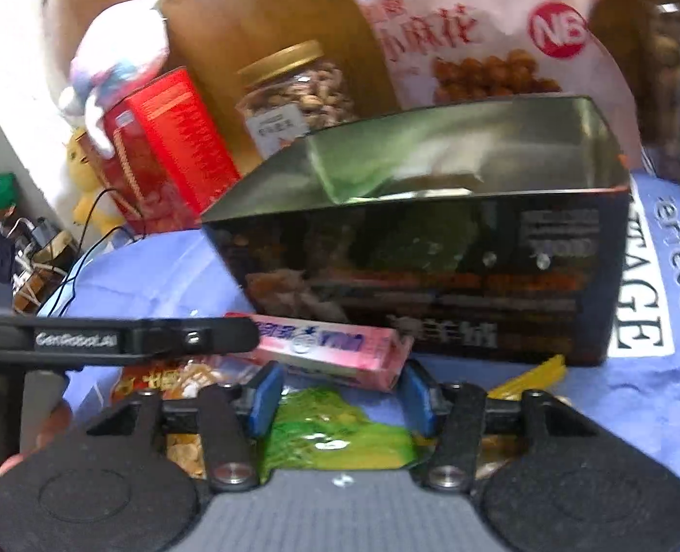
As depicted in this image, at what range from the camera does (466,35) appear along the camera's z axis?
0.204 metres

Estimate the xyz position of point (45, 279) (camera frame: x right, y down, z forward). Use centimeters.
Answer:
(-69.4, 0.4, 64.7)

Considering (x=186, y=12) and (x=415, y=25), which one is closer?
(x=415, y=25)

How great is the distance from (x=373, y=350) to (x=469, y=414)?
0.077 meters

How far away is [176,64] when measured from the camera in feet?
1.317

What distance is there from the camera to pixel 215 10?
0.334 m

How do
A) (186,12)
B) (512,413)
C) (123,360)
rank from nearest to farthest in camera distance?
(512,413), (123,360), (186,12)

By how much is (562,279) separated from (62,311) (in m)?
0.595

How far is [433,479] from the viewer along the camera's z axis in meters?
0.055

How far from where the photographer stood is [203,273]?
1.062 ft

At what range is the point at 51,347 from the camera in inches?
4.15

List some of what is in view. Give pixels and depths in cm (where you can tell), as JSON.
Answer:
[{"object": "green packet", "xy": [334, 433]}, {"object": "candy box", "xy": [334, 351], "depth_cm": 16.1}, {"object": "plush toy", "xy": [111, 69], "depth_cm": 30.3}]

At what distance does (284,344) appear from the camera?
17.6cm

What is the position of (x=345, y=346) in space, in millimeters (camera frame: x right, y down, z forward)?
(3, 31, 161)

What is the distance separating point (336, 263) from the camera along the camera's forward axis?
0.499 feet

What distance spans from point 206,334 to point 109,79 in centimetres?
36.5

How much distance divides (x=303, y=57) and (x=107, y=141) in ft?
0.844

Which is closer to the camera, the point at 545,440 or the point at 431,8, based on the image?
the point at 545,440
